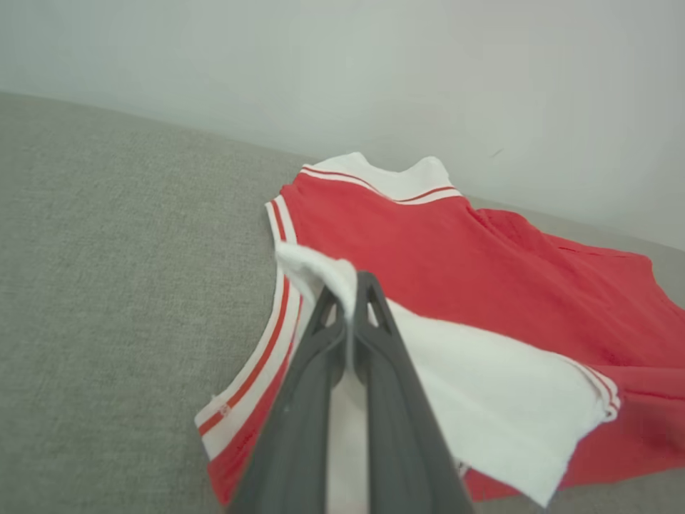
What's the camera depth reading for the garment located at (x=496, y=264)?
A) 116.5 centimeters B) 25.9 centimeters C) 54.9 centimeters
B) 25.9 centimeters
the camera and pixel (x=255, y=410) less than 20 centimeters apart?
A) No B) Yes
B) Yes
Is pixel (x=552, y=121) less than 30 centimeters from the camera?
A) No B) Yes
A) No
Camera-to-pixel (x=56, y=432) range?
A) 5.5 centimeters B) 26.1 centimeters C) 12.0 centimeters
C) 12.0 centimeters
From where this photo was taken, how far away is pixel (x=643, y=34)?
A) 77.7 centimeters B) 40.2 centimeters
B) 40.2 centimeters
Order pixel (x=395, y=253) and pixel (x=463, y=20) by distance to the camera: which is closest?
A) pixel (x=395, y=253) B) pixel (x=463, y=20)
A) pixel (x=395, y=253)
